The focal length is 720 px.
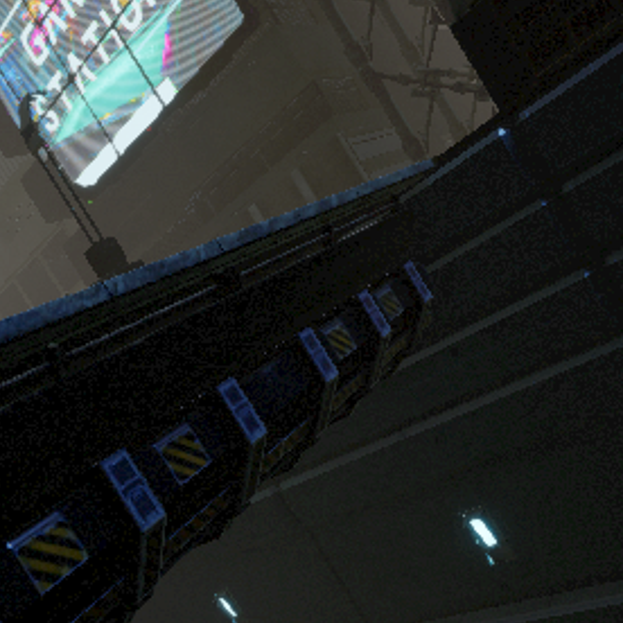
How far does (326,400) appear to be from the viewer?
6.79m

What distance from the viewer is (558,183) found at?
8.93 meters

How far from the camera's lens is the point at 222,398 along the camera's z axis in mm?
5518

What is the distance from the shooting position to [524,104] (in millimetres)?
9078

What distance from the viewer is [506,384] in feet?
32.2

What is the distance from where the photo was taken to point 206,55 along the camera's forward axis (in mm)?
22156

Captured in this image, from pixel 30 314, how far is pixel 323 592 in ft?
32.8

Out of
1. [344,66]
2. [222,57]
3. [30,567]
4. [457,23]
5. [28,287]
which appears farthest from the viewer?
[28,287]

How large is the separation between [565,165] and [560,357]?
235cm

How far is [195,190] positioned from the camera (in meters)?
25.6

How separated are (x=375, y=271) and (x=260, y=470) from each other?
12.3 feet

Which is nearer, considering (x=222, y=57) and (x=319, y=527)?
(x=319, y=527)

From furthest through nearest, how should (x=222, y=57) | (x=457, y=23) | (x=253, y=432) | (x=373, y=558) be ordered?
(x=222, y=57)
(x=373, y=558)
(x=457, y=23)
(x=253, y=432)

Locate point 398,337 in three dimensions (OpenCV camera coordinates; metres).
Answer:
(1.00, 0.35, 8.86)

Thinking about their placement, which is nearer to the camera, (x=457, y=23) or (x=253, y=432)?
(x=253, y=432)

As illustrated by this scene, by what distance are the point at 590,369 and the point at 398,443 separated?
9.26 feet

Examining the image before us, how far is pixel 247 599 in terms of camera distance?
13315 mm

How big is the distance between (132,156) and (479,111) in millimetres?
15356

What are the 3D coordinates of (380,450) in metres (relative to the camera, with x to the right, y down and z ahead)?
(0.98, 2.10, 10.76)

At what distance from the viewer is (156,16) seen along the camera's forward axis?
74.0ft

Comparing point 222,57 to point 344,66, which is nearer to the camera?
point 222,57

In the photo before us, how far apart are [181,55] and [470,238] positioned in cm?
1582

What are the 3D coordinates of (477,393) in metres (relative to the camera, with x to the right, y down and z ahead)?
(2.20, 1.17, 10.07)
